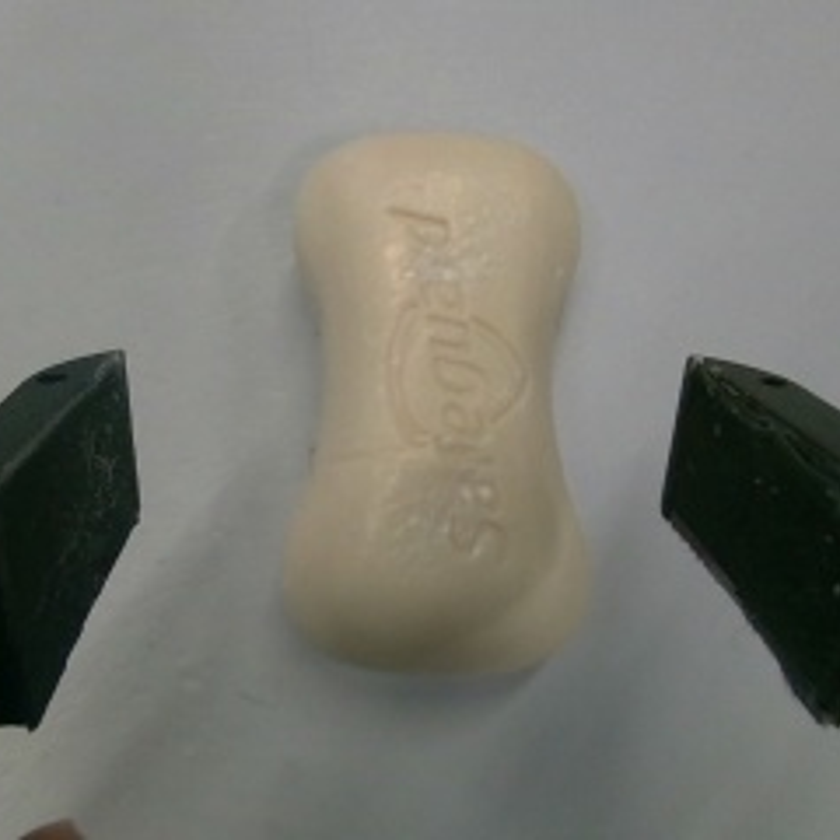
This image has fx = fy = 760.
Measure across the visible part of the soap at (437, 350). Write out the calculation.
Physical span ≈ 9.2 cm
Endpoints: (437, 134), (437, 670)
Span in pixels = 670 − 134 = 536 px
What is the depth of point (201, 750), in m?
0.14
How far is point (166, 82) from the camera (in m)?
0.16
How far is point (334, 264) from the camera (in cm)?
12.9
